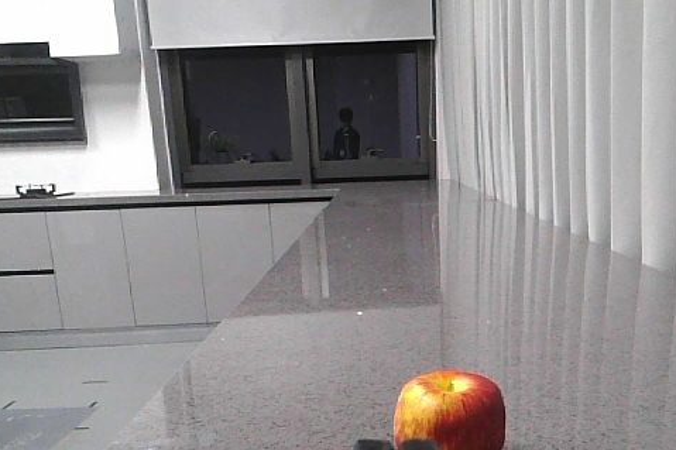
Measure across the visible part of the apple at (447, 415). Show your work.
Real size ≈ 7.1 cm
Opposite edges: (401, 392), (504, 443)
Apparent size = √((504 − 401)² + (443 − 392)²) = 115 px
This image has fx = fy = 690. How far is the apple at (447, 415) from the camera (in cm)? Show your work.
Distance from the camera = focal length × real size ÷ apparent size = 690 × 7.1 ÷ 115 = 42.6 cm
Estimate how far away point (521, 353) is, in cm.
71.3
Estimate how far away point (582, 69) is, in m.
1.493
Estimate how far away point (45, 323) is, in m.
3.933
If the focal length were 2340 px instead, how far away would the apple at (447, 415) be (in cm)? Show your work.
Distance from the camera = focal length × real size ÷ apparent size = 2340 × 7.1 ÷ 115 = 144.5 cm
